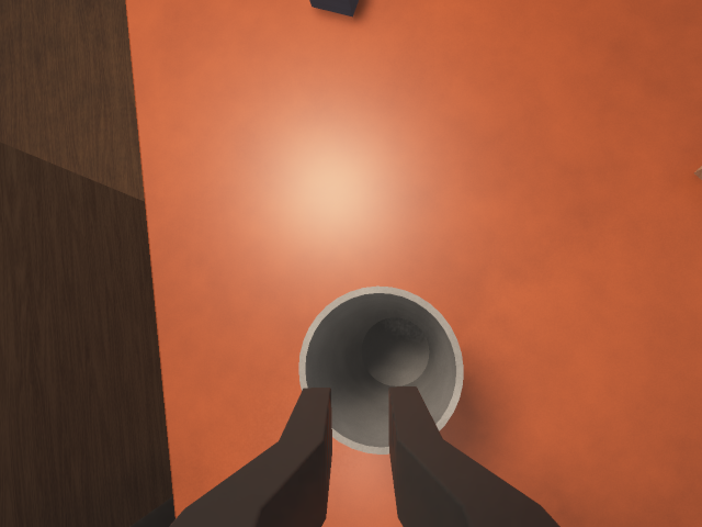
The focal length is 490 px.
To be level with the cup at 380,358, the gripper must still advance 7.7 inches.
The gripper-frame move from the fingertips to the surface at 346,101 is 0.3 inches to the left, 4.8 inches up and 9.7 inches forward.
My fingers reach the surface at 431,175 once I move 2.0 inches to the right, 2.7 inches up and 8.8 inches forward.
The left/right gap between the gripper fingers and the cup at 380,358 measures 0.6 inches to the right.
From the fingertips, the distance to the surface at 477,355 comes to 8.3 inches.
